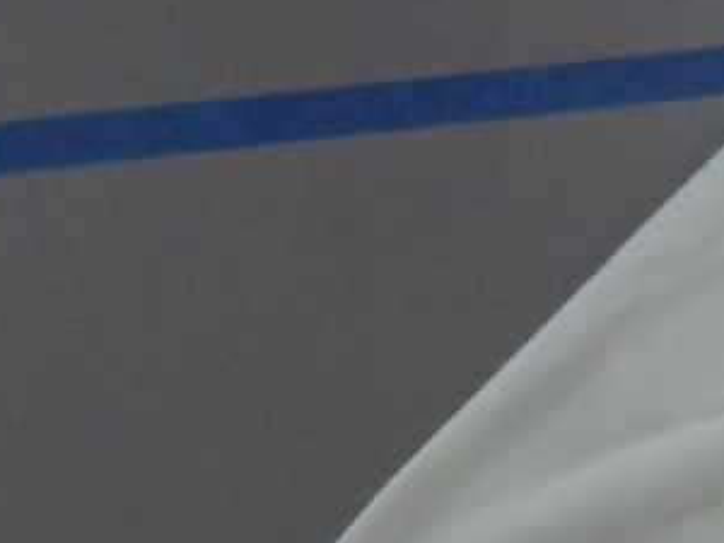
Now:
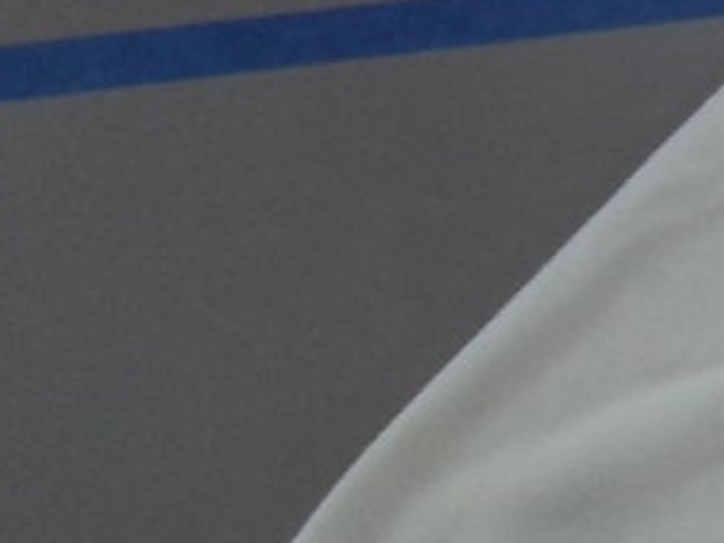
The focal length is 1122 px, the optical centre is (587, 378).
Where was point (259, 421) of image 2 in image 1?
[277, 468]
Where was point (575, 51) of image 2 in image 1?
[572, 128]
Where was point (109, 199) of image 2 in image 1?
[141, 260]
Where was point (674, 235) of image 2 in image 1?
[661, 300]
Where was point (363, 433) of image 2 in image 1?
[372, 480]
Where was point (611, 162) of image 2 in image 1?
[604, 231]
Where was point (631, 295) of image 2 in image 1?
[621, 355]
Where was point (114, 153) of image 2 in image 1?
[146, 218]
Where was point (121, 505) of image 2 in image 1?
out of view
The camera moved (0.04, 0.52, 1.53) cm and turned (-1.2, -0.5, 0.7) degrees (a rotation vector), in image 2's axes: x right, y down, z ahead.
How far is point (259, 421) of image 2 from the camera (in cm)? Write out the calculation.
In image 1: (277, 468)
Lens distortion: small
With the camera's turn undone = (277, 468) rotated by (1.2, 0.5, -0.7) degrees = (289, 448)
Disparity in x = 289 - 259 = 30 px
Pixels from centre = 289 - 587 = -298 px
Depth = (focal length * move right - pixels from centre * move ahead) / disparity = (1122 * 0.04 - (-298) * 1.53) / 30 = (44.88 - (-455.94)) / 30 = 500.82 / 30 = 16.7 cm
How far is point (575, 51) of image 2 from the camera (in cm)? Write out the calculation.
In image 1: (572, 128)
Lens distortion: small
With the camera's turn undone = (572, 128) rotated by (1.2, 0.5, -0.7) degrees = (579, 103)
Disparity in y = 103 - 51 = 52 px
Pixels from centre = 103 - 378 = -275 px
Depth = (focal length * move down - pixels from centre * move ahead) / disparity = (1122 * 0.52 - (-275) * 1.53) / 52 = (583.44 - (-420.75)) / 52 = 1004.19 / 52 = 19.3 cm
